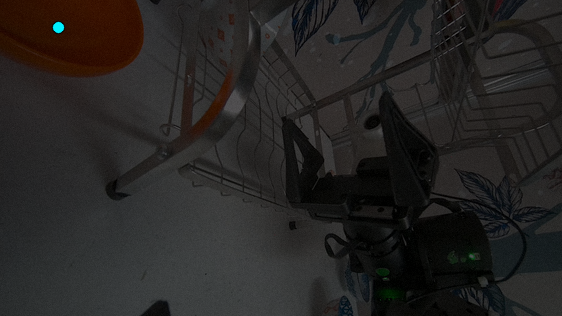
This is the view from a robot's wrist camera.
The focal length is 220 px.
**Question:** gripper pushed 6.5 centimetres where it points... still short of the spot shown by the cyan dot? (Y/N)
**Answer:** Y.

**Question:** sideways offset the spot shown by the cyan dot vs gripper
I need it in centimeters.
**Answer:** 15.6 centimetres to the left.

